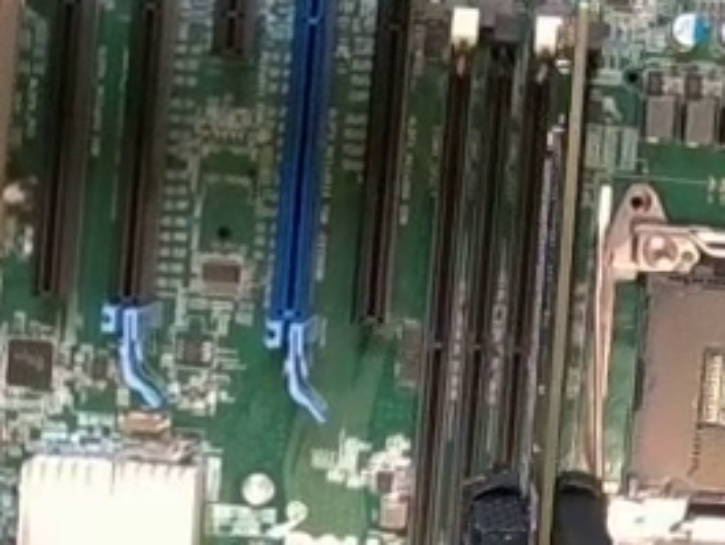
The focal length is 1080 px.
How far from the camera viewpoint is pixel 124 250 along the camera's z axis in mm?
274

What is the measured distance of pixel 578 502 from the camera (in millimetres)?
149

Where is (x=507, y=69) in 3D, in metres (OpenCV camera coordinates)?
(0.037, -0.052, 0.271)

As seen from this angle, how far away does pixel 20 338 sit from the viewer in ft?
0.94

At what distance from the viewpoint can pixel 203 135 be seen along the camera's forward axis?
282 millimetres

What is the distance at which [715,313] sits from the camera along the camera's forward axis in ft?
0.90

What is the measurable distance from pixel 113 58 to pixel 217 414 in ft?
0.32

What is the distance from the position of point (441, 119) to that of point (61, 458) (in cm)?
13.0

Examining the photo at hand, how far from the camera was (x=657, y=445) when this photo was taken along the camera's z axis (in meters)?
0.28

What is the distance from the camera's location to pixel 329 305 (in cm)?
28.2

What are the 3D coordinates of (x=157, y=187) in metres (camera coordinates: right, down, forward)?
(-0.052, -0.022, 0.280)

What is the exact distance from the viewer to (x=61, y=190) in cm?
27.4

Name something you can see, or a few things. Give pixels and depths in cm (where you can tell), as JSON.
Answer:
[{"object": "ram", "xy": [567, 214]}, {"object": "empty CPU socket", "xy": [723, 365], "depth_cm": 27.6}, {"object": "motherboard", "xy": [231, 201], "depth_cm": 28.2}]

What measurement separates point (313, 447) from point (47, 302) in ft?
0.26

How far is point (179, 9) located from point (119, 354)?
90mm
